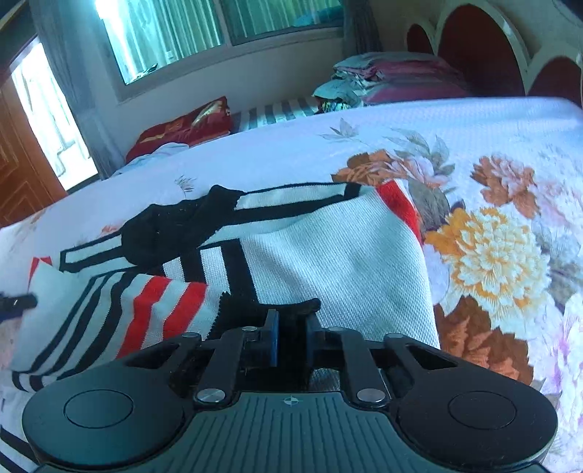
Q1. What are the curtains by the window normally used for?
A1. Blocking light and giving privacy.

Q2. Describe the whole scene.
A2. A black gripper is at a light gray garment with black, white and red stripes, which lies partly folded on a bed. The bed has a white sheet printed with large orange, brown and yellow flowers. Behind it are a stack of folded fabrics, a red cushion and a window with curtains.

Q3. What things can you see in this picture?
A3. A striped shirt, a bed with a flowered sheet, some folded fabrics, a red pillow or cushion, a window with curtains, and a black gripper.

Q4. Tell me the distance from the viewpoint to the small white knit sweater at column 328, row 255. Use mm. Answer in a sentence.
A4. The small white knit sweater at column 328, row 255 sits about 192 mm away.

Q5. Quick one: depth of the surface at column 80, row 274 (mm)? Tell me briefly.
A5. 261 mm, roughly.

Q6. Which is closest to the camera between the surface at column 279, row 55 and the surface at column 427, row 202? Answer in a sentence.
A6. The closer one is the surface at column 427, row 202.

Q7. Depth-wise, which is further back, the surface at column 215, row 32 or the floral bedsheet at column 492, row 255? Answer in a sentence.
A7. The surface at column 215, row 32 lies farther out.

